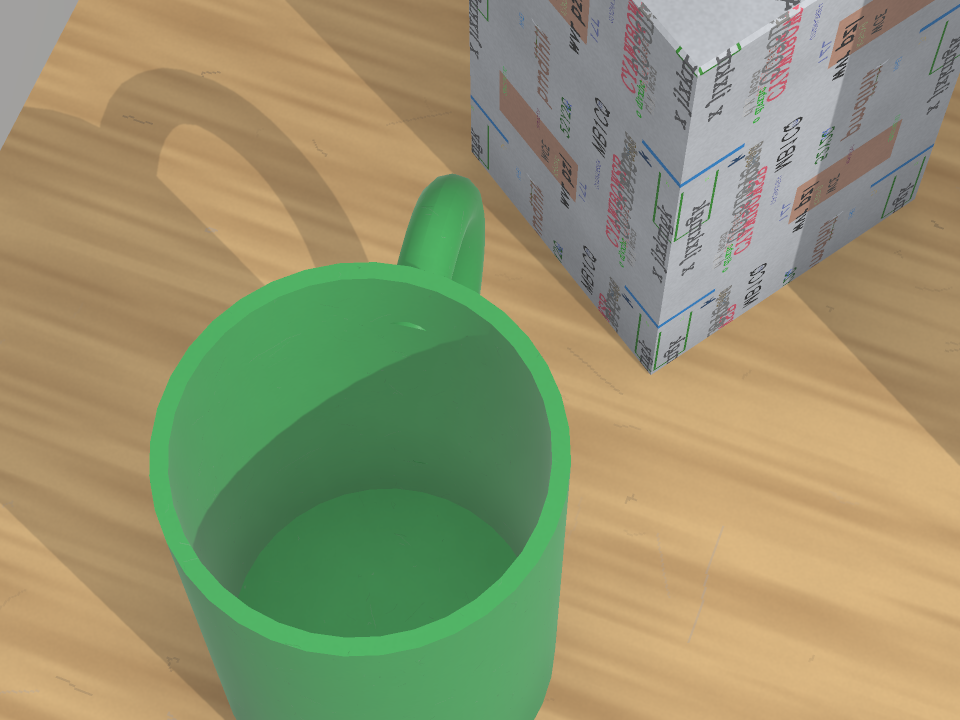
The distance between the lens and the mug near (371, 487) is 48.0 centimeters.
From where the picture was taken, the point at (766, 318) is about 50.0 centimeters away.
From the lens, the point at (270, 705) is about 40.9 centimeters away.
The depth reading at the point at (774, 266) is 48.7 centimeters.
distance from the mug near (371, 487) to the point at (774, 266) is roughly 9.4 centimeters
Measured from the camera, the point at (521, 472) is 42.9 centimeters away.
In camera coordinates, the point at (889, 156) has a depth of 47.6 centimeters.
